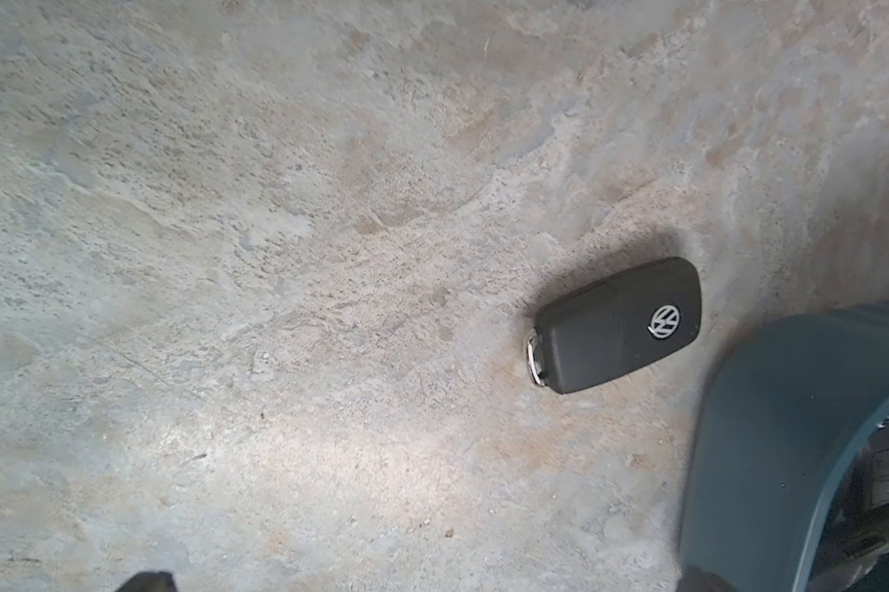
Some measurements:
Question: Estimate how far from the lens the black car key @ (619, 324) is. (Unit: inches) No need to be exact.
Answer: The black car key @ (619, 324) sits about 7 inches away.

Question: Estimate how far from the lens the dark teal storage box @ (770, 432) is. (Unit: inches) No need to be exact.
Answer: The dark teal storage box @ (770, 432) sits about 8 inches away.

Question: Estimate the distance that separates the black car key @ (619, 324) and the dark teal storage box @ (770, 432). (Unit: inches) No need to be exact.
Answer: They're about 3 inches apart.

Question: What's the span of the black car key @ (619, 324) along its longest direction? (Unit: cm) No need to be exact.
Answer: Maybe 7 centimeters.

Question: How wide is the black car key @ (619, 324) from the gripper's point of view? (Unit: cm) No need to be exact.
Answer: Something like 3 centimeters.

